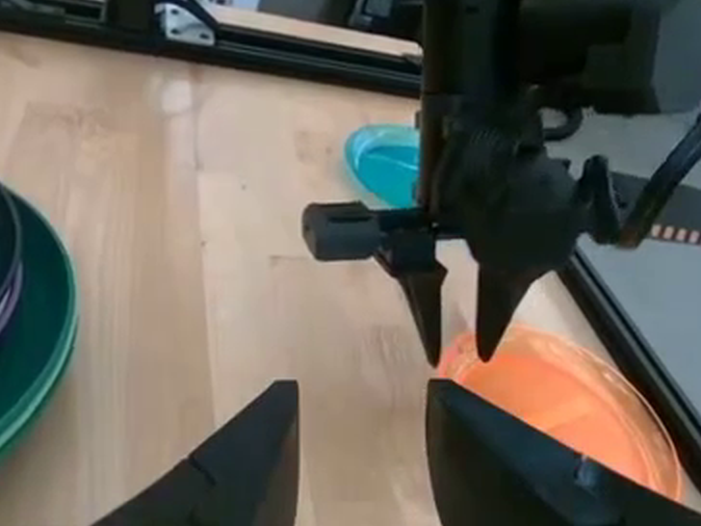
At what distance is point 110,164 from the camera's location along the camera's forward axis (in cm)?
46.9

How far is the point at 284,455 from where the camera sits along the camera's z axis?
7.8 cm

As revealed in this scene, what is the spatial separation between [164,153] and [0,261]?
0.236 metres

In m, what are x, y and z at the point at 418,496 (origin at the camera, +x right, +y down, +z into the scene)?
(0.036, 0.125, 0.332)

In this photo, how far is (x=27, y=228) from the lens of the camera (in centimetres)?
32.4

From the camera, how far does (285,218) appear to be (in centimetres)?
48.6

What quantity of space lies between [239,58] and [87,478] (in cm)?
48.2

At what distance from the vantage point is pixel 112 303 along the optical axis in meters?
0.367

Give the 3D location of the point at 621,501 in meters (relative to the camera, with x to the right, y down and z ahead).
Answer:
(0.028, 0.025, 0.065)

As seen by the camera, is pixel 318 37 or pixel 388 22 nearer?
pixel 318 37

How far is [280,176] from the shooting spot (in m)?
0.528

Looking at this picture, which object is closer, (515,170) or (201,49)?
(515,170)

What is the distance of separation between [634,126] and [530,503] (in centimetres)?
370.8

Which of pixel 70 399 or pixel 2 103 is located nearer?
pixel 70 399

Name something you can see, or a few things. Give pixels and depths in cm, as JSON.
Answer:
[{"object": "small cyan plate", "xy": [384, 155], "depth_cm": 59.6}]

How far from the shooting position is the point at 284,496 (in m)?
0.081

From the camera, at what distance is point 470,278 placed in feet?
1.629

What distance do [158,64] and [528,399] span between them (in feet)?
1.528
